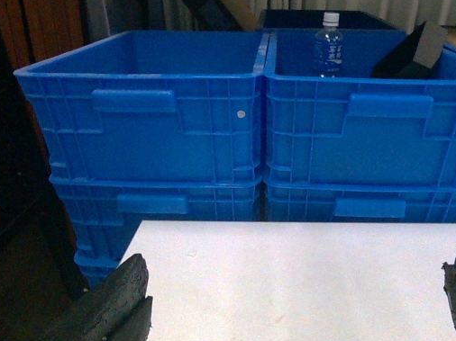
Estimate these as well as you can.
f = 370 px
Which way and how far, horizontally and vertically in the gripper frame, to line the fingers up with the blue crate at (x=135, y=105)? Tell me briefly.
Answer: Go 6.8 inches to the left and 3.0 inches down.
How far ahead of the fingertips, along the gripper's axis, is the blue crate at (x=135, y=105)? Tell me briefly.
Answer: 14.4 inches or so.
